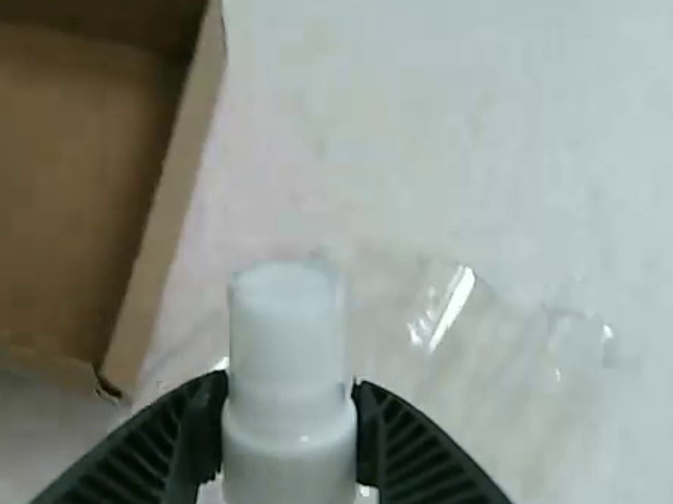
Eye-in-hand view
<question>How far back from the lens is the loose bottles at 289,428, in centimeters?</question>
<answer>Around 11.4 centimetres.</answer>
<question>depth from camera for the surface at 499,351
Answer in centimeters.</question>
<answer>Around 26.5 centimetres.</answer>
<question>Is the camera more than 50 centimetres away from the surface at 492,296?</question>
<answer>No.</answer>
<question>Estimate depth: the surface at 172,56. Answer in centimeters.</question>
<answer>Around 28.9 centimetres.</answer>
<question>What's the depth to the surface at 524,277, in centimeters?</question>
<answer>Around 27.6 centimetres.</answer>
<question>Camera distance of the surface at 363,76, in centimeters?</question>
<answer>Around 30.1 centimetres.</answer>
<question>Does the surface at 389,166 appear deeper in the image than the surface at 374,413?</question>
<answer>Yes.</answer>
